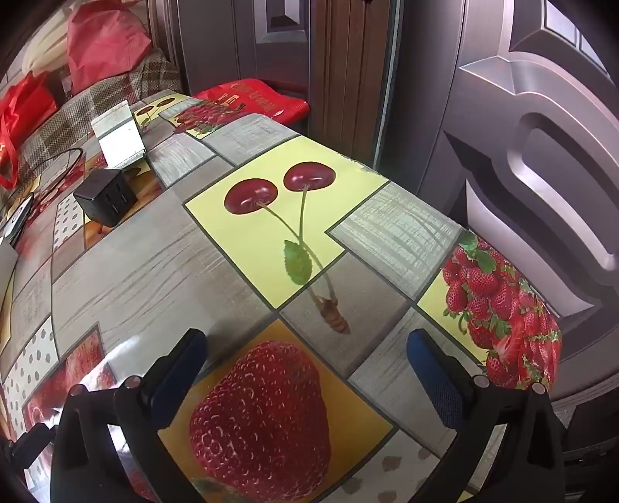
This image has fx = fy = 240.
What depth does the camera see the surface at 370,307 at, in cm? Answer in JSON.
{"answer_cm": 11.7}
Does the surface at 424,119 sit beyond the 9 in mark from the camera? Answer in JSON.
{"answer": true}
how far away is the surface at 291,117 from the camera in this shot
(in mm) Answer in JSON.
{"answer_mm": 467}
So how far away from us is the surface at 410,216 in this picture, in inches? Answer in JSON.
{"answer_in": 5.8}
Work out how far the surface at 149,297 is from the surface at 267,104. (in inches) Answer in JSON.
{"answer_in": 21.5}
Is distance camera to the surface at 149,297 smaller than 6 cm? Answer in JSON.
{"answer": false}
